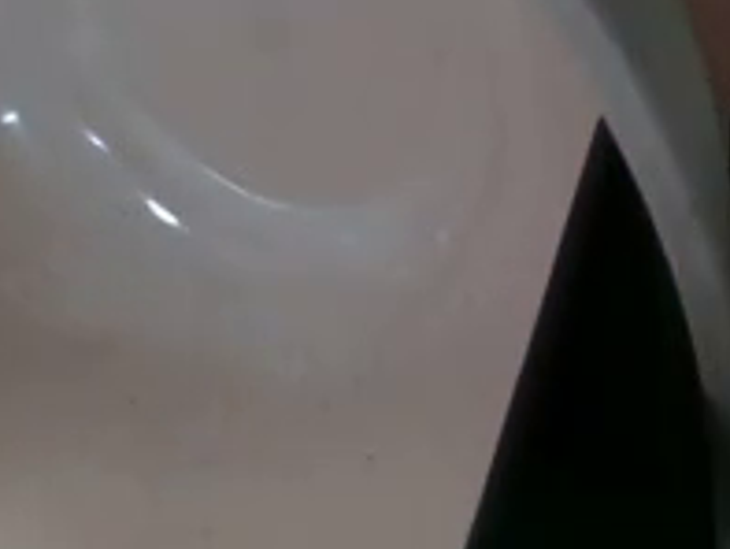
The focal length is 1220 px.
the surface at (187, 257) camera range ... 0.180 m
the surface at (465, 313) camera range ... 0.160 m
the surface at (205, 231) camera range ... 0.178 m
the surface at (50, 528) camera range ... 0.181 m
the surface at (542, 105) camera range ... 0.139 m
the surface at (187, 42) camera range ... 0.165 m
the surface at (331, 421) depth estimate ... 0.173 m
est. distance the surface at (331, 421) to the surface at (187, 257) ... 0.031 m
